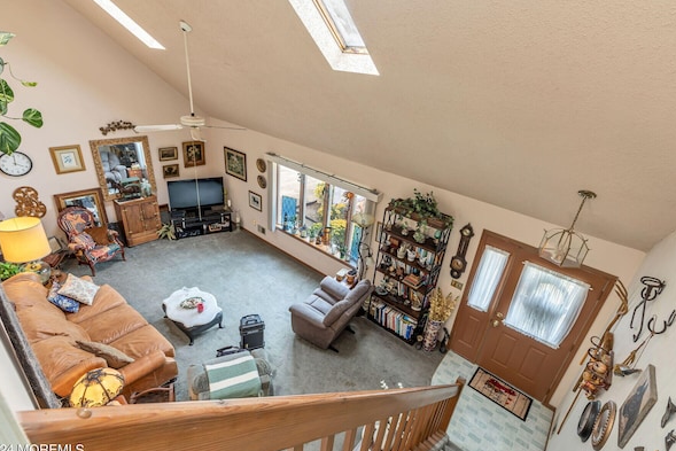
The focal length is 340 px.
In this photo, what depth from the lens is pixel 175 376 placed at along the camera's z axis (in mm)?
3867

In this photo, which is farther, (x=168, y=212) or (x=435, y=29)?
(x=168, y=212)

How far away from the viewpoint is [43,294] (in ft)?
13.9

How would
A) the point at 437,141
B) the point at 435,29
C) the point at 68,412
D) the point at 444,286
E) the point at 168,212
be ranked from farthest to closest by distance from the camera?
1. the point at 168,212
2. the point at 444,286
3. the point at 437,141
4. the point at 435,29
5. the point at 68,412

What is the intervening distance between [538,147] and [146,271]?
6205 mm

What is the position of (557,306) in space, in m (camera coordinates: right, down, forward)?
(2.60, 0.97, 3.97)

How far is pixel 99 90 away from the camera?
230 inches

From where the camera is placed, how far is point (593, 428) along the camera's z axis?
232 centimetres

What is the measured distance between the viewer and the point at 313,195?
6282 millimetres

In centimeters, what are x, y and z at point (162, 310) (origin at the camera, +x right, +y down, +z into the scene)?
(-270, 131, 519)

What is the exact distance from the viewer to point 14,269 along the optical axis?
4693 mm

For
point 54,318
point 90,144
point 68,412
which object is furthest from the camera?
point 90,144

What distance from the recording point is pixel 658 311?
2.31 meters

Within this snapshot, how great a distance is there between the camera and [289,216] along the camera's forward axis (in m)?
6.69

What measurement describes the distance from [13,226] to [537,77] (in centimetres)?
508

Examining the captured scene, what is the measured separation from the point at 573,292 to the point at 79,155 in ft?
25.6

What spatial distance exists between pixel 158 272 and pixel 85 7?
4.10 m

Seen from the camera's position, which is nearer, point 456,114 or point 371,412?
point 371,412

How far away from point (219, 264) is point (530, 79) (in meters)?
5.82

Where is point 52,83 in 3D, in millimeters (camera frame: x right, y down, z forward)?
(-4519, -2249, 5356)

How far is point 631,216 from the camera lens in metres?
2.78

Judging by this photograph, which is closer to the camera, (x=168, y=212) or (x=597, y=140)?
(x=597, y=140)

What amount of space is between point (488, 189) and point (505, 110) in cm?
155
